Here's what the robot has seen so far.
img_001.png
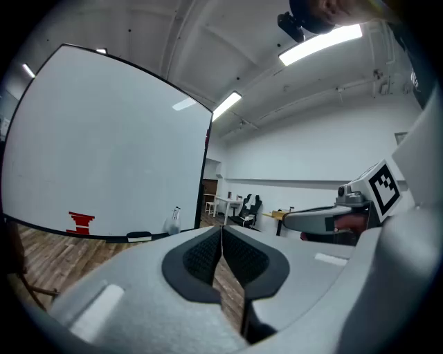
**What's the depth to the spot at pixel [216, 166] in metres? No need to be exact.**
4.5 m

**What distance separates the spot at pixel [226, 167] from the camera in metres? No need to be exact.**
4.3 m

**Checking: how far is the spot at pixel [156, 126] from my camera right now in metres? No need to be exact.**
0.5 m

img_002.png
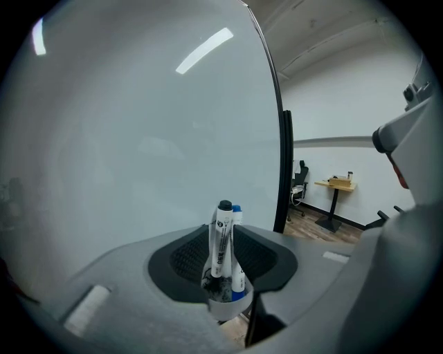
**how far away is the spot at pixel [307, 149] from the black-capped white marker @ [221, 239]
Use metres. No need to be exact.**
2.8 m

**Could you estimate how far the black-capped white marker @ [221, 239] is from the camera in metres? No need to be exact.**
0.1 m

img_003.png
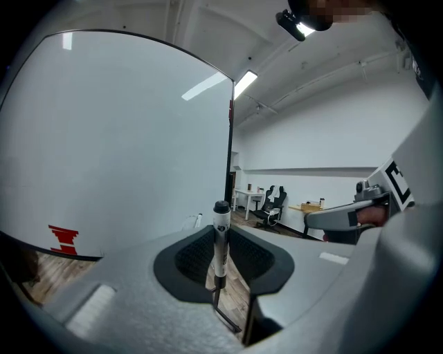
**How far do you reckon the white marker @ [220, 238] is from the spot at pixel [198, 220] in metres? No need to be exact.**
0.3 m

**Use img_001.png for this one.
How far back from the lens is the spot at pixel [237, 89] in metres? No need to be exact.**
2.0 m

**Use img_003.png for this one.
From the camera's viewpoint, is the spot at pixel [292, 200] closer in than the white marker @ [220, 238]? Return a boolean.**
false

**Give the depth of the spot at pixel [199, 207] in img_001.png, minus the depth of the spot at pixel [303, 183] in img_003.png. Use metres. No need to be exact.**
-1.3 m

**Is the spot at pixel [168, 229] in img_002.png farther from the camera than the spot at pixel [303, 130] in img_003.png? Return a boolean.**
false

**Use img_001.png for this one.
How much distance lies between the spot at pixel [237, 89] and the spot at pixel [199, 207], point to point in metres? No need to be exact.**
2.7 m

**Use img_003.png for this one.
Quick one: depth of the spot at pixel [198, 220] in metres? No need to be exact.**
0.4 m

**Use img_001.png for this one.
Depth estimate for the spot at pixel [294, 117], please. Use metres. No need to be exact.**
2.2 m

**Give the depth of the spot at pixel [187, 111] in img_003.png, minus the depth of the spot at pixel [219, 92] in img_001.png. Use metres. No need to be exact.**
-1.9 m

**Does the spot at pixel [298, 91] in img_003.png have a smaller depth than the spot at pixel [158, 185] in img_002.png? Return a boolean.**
false

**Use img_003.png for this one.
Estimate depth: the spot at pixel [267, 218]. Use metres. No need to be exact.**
2.0 m

